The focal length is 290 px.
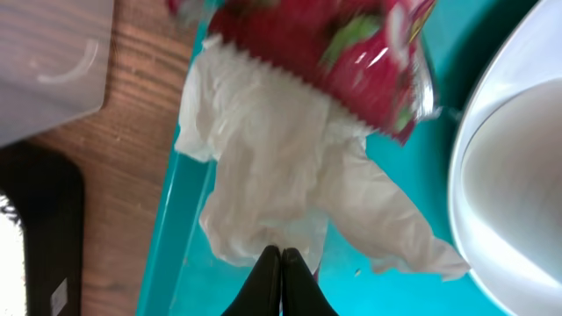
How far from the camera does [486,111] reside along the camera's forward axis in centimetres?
11.3

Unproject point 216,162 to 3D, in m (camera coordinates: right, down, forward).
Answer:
(-0.034, 0.002, 0.146)

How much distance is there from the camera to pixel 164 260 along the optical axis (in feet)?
0.54

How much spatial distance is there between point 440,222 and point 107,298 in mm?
216

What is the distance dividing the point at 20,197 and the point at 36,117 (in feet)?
0.17

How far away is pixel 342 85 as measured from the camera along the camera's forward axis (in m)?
0.09

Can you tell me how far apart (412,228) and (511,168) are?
41 millimetres

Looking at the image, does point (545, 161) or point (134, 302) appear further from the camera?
point (134, 302)

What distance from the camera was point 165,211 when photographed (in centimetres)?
14.7

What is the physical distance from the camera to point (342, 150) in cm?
10.5

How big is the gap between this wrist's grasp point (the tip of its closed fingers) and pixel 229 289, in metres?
0.10

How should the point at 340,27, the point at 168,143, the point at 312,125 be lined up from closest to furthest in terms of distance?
1. the point at 340,27
2. the point at 312,125
3. the point at 168,143

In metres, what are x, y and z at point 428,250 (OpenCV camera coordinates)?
(0.051, 0.032, 0.100)

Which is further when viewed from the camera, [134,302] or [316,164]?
[134,302]

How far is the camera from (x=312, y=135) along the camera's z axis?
0.10 meters

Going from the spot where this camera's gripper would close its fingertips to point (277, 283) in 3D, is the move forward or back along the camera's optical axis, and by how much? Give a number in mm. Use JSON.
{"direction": "back", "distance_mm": 26}

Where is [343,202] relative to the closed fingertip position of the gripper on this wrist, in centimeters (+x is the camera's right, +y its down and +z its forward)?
(2.3, -1.8, 0.8)

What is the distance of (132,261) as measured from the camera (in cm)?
18.0

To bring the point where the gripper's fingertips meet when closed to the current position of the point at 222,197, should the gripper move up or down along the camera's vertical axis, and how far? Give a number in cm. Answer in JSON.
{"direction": "up", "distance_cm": 1.9}

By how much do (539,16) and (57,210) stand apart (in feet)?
0.73

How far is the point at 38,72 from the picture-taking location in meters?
0.14

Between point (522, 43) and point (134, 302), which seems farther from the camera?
point (134, 302)

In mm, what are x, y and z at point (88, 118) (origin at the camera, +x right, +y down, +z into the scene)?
(-103, -22, 151)

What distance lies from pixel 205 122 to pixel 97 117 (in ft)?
0.26

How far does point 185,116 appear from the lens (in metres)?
0.11

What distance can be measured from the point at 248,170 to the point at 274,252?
0.03 m

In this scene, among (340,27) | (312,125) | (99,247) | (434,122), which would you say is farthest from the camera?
(99,247)
